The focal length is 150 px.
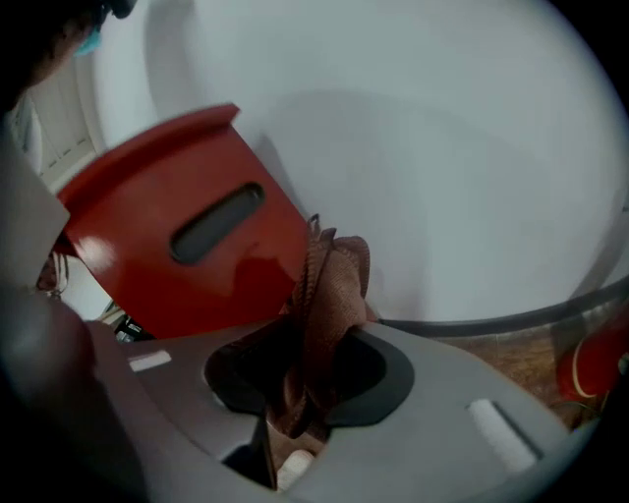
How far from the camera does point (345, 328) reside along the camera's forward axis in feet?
0.284

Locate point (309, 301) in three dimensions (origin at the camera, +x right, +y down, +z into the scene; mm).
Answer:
(-4, 34, 94)

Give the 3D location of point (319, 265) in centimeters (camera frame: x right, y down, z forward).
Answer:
(0.3, 1.1, 9.9)

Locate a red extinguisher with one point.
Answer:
(594, 369)

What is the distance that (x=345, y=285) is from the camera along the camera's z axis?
97mm

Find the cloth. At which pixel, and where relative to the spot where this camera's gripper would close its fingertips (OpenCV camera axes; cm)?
[332, 279], offset (1.9, -3.3, -1.0)

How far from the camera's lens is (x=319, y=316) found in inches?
3.61

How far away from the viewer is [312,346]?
0.295 ft

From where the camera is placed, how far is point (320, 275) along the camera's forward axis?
0.097 metres

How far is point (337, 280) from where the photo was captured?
3.80 inches

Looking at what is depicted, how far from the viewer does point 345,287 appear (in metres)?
0.096

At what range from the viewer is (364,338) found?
7.4 centimetres
